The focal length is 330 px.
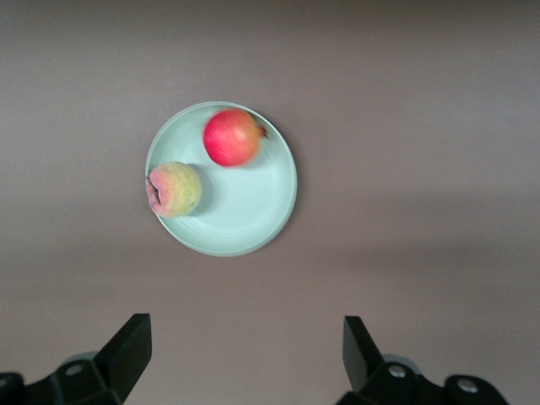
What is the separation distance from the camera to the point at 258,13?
1.510ft

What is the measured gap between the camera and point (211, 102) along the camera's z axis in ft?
1.544

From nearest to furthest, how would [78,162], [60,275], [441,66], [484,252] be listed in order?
[441,66], [484,252], [78,162], [60,275]

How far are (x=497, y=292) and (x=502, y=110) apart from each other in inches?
10.50

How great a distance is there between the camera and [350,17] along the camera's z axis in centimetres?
44.8

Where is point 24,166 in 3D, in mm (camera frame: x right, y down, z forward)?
(-412, -62, 537)

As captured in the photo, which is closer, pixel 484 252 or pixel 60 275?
pixel 484 252

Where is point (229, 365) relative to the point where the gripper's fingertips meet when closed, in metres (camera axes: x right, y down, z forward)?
(-0.063, 0.219, 0.395)

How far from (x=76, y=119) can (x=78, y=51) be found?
0.103 m

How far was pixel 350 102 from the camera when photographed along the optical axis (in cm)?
46.7

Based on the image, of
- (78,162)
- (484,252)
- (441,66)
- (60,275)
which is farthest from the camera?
(60,275)

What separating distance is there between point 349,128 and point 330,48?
0.378 feet

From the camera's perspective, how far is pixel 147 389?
0.585m

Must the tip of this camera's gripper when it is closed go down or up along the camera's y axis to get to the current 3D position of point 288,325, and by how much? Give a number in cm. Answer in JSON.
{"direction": "down", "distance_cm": 14.0}

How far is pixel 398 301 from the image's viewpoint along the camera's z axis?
1.666ft

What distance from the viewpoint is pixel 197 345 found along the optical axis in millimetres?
559

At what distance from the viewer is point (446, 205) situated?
476mm

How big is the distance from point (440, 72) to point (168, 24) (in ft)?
1.293

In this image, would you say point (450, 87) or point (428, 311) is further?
point (428, 311)

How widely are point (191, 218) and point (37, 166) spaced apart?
275 mm

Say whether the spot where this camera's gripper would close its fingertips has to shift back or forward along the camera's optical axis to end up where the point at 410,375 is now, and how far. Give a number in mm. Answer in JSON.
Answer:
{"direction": "back", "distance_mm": 62}

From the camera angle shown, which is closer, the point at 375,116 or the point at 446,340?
the point at 375,116

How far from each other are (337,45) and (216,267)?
0.381m

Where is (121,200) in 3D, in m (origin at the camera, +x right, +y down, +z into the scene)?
(-0.245, -0.006, 0.530)

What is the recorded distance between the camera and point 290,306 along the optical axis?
529 mm

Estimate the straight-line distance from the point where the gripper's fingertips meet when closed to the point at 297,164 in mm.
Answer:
351

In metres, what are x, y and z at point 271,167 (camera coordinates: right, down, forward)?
(-0.001, -0.054, 0.490)
